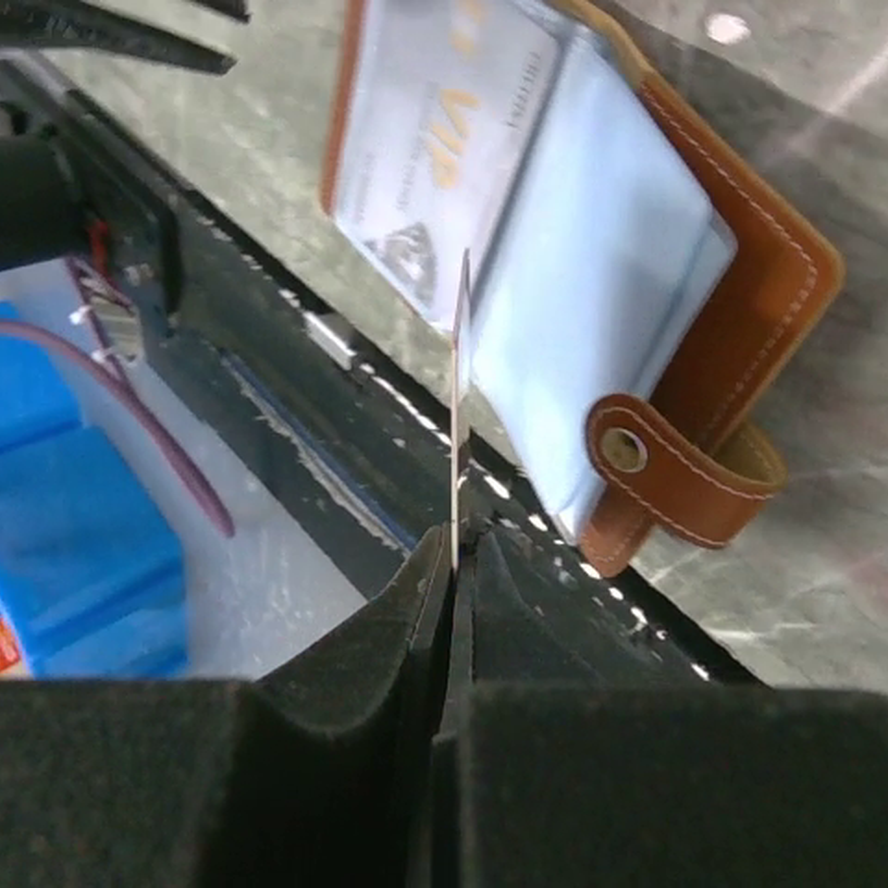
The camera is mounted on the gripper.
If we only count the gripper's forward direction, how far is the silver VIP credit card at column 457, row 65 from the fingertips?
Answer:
Looks like 10.7 centimeters.
